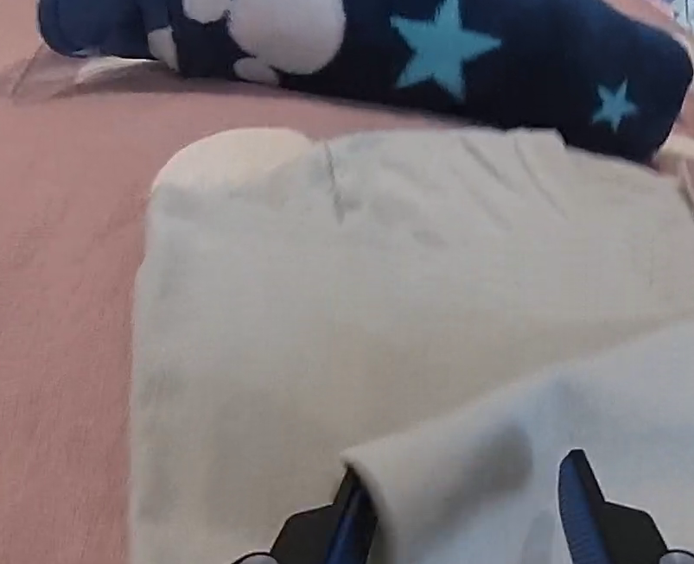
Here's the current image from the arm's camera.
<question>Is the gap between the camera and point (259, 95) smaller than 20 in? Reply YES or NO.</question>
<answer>YES</answer>
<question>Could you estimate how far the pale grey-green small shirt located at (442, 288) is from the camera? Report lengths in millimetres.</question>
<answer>172 mm</answer>
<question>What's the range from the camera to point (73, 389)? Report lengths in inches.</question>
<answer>5.5 in</answer>
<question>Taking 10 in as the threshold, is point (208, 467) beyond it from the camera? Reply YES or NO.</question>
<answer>NO</answer>
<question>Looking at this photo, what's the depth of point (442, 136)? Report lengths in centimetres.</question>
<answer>22.2 cm</answer>
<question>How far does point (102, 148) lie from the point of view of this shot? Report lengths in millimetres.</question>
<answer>214 mm</answer>
